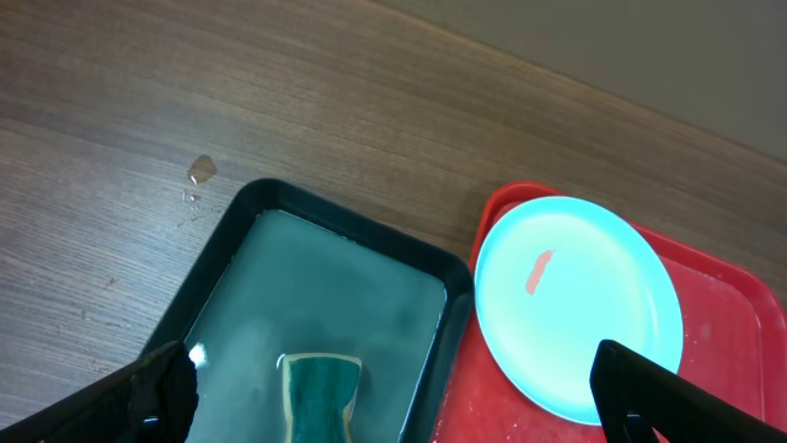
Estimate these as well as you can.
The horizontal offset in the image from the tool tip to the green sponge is 1.9 inches to the left.
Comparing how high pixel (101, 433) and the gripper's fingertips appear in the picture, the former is lower.
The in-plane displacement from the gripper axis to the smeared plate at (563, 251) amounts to 6.0 inches to the right and 4.3 inches down.
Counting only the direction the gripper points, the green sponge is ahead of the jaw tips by 5.0 inches.
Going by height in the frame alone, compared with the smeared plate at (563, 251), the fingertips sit lower.
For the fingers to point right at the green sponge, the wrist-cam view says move down.
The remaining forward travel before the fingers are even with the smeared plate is 9.4 inches.
